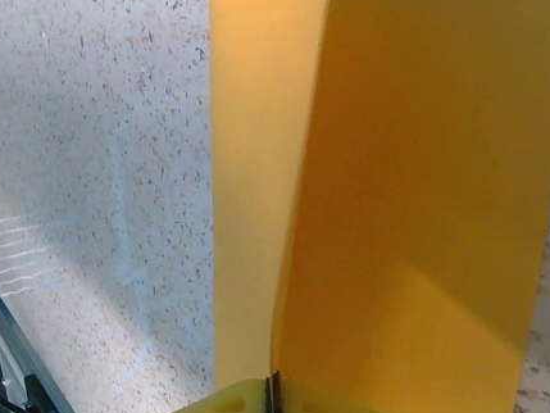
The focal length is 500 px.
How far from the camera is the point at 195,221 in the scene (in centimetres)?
19.1

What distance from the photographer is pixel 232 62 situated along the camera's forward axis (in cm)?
15.2

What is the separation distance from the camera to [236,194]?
0.164 meters

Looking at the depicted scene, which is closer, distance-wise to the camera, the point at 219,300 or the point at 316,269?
the point at 316,269

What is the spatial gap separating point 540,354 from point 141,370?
0.725 feet

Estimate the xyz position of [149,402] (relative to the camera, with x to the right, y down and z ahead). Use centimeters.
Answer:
(-6.9, 10.7, 27.0)

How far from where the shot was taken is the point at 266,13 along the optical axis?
0.136 metres

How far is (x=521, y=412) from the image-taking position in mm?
102

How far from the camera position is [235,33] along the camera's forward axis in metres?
0.148

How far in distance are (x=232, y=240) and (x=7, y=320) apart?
536 millimetres

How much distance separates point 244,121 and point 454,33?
0.234 ft

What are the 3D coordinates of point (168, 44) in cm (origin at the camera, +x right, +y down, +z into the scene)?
(-3.8, -5.8, 18.1)

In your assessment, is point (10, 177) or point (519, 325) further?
point (10, 177)

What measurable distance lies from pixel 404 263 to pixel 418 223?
10 millimetres

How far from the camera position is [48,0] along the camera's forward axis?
0.879ft

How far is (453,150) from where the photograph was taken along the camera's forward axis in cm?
10.1

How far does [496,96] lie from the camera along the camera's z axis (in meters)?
0.093

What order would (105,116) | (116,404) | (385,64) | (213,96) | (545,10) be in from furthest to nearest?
1. (116,404)
2. (105,116)
3. (213,96)
4. (385,64)
5. (545,10)

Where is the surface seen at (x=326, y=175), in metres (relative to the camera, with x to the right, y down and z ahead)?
(0.013, -0.008, 0.129)

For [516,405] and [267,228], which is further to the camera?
[267,228]

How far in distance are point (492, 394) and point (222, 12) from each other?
0.125 metres

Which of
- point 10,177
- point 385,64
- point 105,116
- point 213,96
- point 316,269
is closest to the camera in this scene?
point 385,64

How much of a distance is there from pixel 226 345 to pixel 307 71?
109mm
